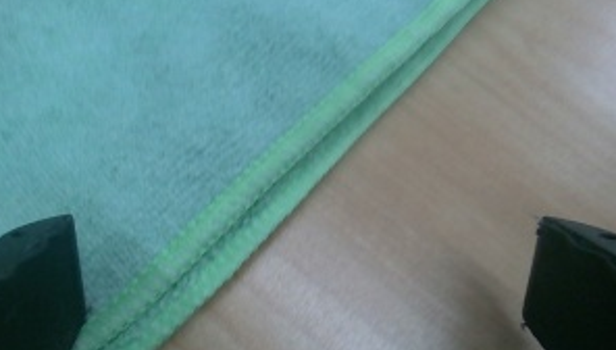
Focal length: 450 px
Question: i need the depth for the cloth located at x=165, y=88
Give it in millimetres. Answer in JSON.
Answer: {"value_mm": 125}

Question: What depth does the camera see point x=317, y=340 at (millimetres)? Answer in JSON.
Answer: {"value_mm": 97}

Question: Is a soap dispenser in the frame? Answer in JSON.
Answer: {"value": false}

